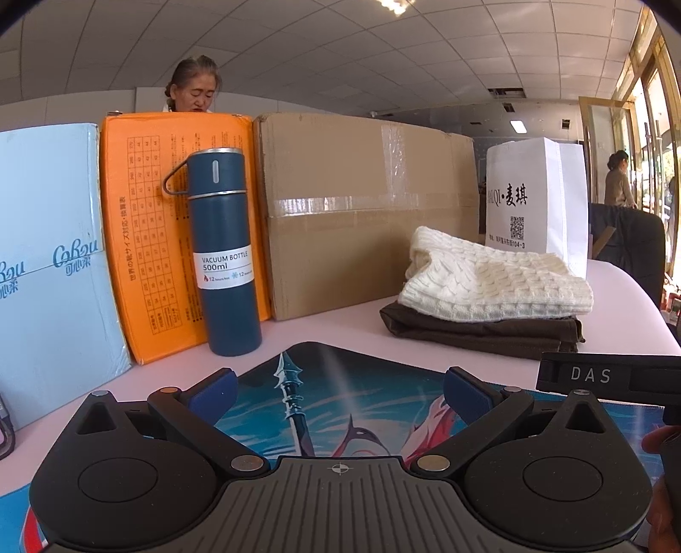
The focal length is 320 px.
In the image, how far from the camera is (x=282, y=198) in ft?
1.253

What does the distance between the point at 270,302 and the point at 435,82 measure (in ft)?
15.340

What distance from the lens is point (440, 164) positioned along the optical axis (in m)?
0.500

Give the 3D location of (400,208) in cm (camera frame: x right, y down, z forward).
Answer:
(9.1, -13.2, 47.3)

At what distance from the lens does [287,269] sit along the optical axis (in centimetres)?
40.9

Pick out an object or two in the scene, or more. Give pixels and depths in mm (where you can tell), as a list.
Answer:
- white paper bag [536,200]: 456 mm
- orange box [170,221]: 317 mm
- folded cream cable-knit sweater [494,283]
- navy vacuum bottle [226,251]: 306 mm
- printed blue mat [332,383]: 275 mm
- folded dark brown garment [485,330]: 303 mm

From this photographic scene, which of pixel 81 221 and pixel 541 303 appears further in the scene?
pixel 541 303

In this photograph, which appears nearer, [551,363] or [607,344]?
[551,363]

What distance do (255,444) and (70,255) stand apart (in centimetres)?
25.0

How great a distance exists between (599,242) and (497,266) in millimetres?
1165

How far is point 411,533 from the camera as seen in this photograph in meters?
0.041

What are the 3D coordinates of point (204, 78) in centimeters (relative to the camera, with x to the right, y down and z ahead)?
(-44.8, -70.4, 79.4)

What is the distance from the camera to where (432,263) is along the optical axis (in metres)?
0.323

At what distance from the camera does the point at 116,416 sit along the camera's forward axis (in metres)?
0.068

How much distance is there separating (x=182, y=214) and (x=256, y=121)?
0.503ft

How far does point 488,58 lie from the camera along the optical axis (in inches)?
104.72

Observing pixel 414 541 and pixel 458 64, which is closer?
pixel 414 541

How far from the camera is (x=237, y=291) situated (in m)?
0.322
